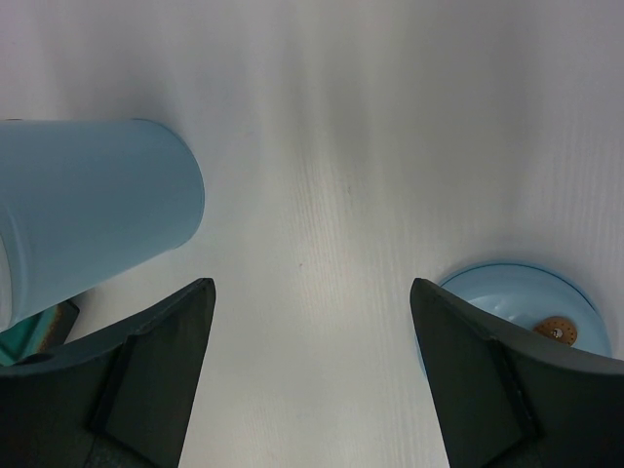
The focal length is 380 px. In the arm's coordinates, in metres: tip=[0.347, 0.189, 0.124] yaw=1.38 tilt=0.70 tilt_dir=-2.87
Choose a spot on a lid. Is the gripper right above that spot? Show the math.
Lid: pixel (5, 273)
Spot straight below the gripper: (373, 226)
Error right in the image ≈ -0.128 m
Error up in the image ≈ 0.002 m
Image right, in the arm's axes = (cos(yaw), sin(yaw)) = (cos(1.38), sin(1.38)) = (0.190, 0.982)
Image up, in the arm's axes = (-sin(yaw), cos(yaw)) = (-0.982, 0.190)
Move = error right × image right + error up × image up = -0.128 × (0.190, 0.982) + 0.002 × (-0.982, 0.190) = (-0.026, -0.125) m
Target = tip + move = (0.347, 0.189) + (-0.026, -0.125) = (0.321, 0.064) m
Distance to move = √((-0.026)² + (-0.125)²) = 0.128 m
Lined up (within 0.02 m)? 0.128 ≥ 0.02, so no
